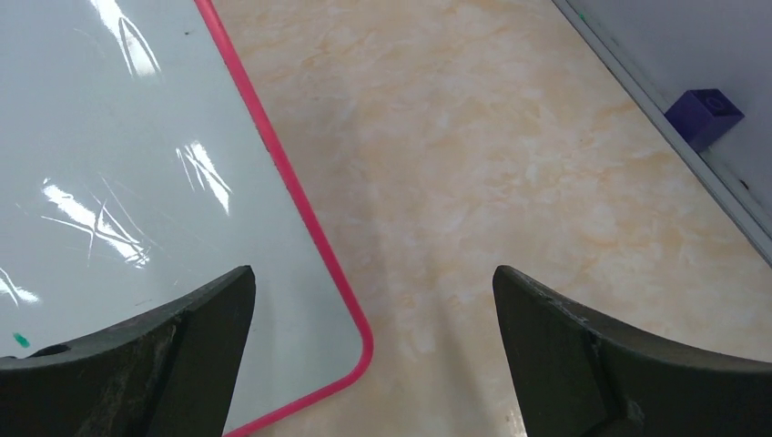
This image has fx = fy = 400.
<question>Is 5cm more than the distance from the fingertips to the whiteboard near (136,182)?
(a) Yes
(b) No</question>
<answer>b</answer>
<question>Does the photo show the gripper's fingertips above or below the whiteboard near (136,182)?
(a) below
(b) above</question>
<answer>a</answer>
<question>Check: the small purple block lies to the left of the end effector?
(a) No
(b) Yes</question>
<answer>a</answer>
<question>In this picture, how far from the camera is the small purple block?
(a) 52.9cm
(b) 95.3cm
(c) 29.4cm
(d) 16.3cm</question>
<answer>c</answer>
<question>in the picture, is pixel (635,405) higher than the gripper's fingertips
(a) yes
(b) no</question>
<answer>b</answer>
